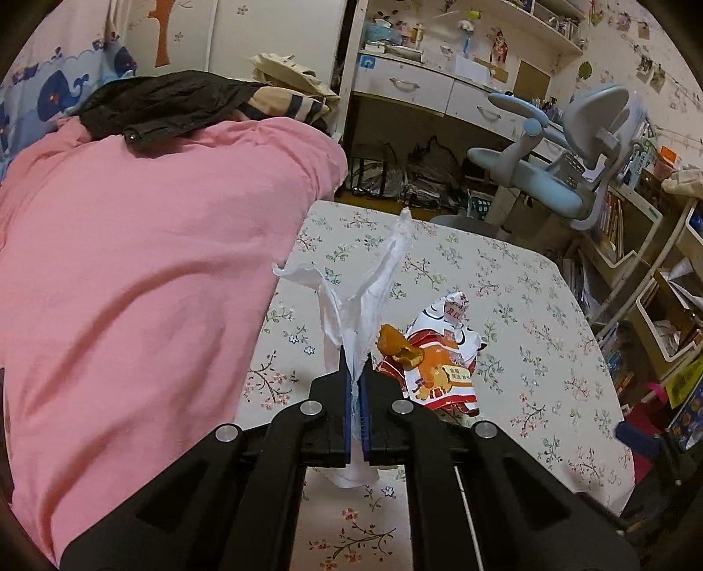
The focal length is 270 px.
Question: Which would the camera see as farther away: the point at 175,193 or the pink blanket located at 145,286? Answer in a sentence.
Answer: Out of the point at 175,193 and the pink blanket located at 145,286, the one further from the camera is the point at 175,193.

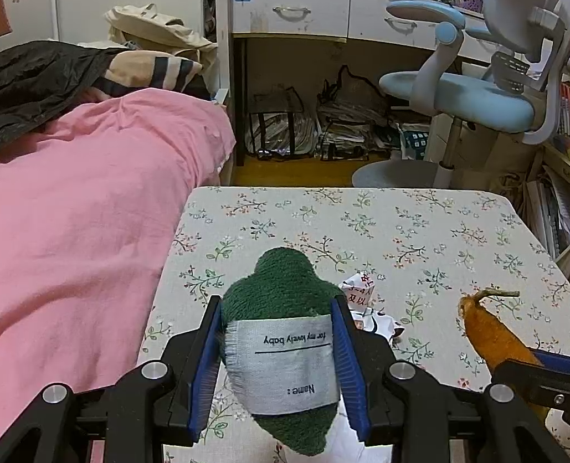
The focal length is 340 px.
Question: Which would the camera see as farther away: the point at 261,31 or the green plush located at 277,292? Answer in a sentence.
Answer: Out of the point at 261,31 and the green plush located at 277,292, the one further from the camera is the point at 261,31.

